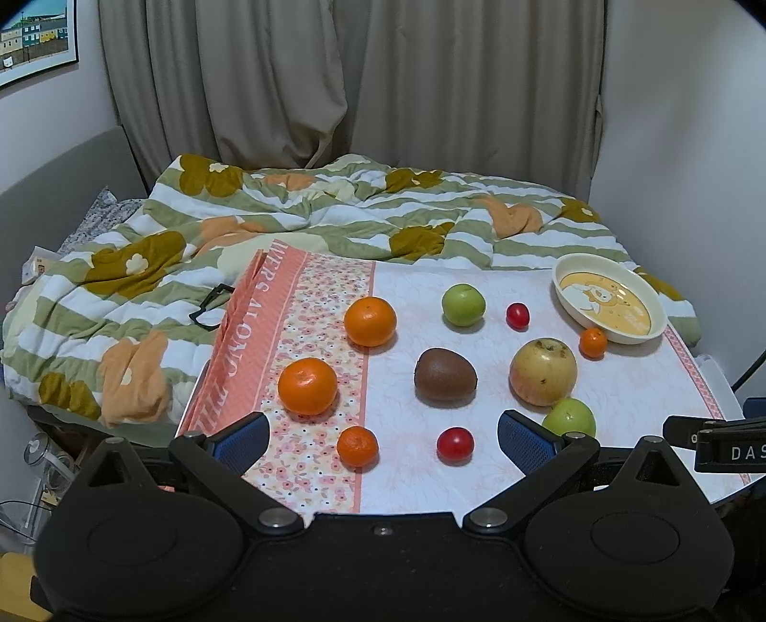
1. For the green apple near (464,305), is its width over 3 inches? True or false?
False
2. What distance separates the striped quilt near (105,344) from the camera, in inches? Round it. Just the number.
26
